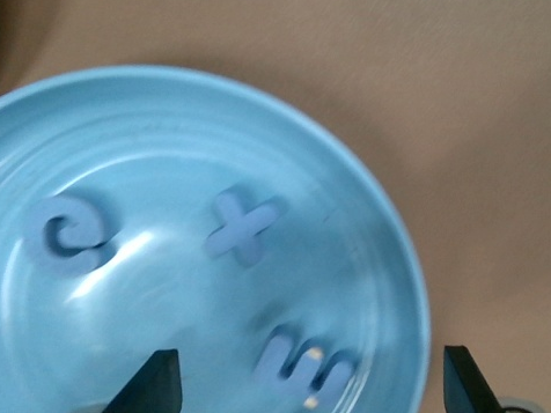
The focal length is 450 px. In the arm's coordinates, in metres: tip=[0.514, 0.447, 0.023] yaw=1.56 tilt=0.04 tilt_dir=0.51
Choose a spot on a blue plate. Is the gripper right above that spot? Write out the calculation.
Blue plate: pixel (175, 153)
Going straight down, the gripper lands at: (313, 329)
Error right in the image ≈ -0.052 m
Error up in the image ≈ 0.073 m
Image right, in the arm's axes = (cos(yaw), sin(yaw)) = (cos(1.56), sin(1.56)) = (0.011, 1.000)
Image up, in the arm's axes = (-sin(yaw), cos(yaw)) = (-1.000, 0.011)
Move = error right · image right + error up · image up = -0.052 · (0.011, 1.000) + 0.073 · (-1.000, 0.011) = (-0.074, -0.051) m
Target = tip + move = (0.514, 0.447) + (-0.074, -0.051) = (0.440, 0.396) m
Length of the move = √((-0.074)² + (-0.051)²) = 0.090 m
Lined up (within 0.02 m)? 0.090 ≥ 0.02, so no
